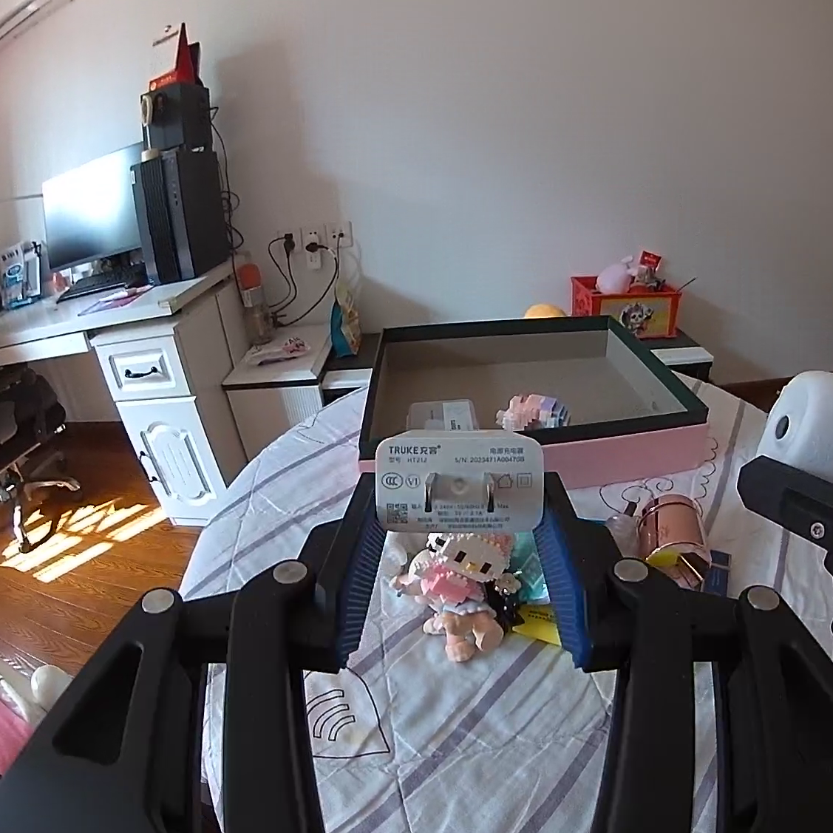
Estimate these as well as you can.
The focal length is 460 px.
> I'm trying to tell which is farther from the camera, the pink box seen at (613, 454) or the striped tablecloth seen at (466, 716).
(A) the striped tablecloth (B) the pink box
B
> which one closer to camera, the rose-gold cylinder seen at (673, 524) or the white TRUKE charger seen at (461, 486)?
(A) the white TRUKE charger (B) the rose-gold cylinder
A
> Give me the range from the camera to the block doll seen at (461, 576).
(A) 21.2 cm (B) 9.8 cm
A
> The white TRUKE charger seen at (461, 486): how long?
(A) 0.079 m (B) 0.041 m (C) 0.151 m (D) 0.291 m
B
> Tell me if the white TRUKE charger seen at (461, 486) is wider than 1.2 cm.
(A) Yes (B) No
A
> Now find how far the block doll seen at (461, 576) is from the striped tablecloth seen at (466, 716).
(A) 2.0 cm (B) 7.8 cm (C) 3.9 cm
B
